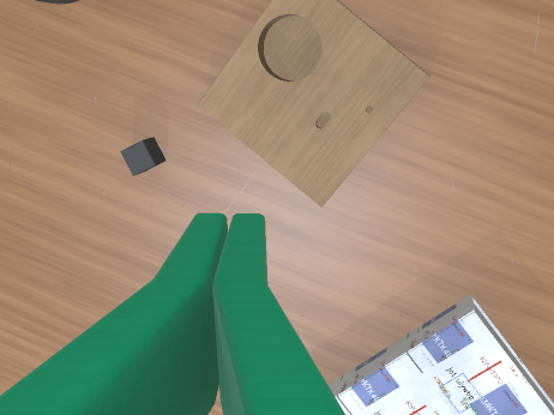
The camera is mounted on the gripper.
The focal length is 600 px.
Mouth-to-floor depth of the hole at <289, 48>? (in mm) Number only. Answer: 15
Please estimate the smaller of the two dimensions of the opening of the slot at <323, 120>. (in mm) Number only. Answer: 7
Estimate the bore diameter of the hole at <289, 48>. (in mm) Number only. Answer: 45
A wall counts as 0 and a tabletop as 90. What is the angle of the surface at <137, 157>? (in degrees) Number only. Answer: 90
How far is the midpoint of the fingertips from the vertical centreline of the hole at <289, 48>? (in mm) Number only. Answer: 76
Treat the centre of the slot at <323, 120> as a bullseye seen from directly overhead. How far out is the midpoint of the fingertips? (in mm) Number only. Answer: 38
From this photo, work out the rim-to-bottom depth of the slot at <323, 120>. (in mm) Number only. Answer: 4
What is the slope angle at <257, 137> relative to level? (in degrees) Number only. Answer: 0
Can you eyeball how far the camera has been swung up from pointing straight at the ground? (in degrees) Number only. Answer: 19
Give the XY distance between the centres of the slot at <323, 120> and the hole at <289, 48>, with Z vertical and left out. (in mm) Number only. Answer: 54
